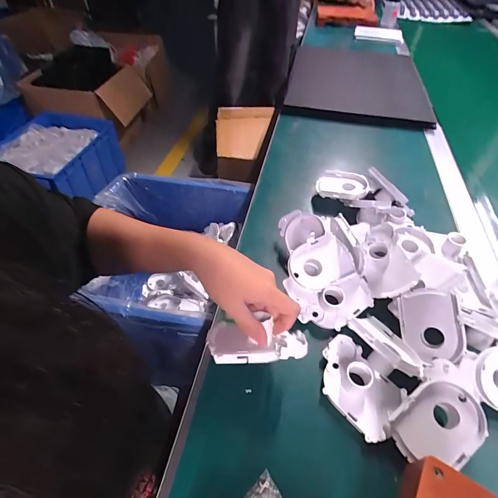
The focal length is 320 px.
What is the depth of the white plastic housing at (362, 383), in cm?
33.9
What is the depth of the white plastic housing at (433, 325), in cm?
37.0
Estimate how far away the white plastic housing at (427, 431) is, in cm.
31.4
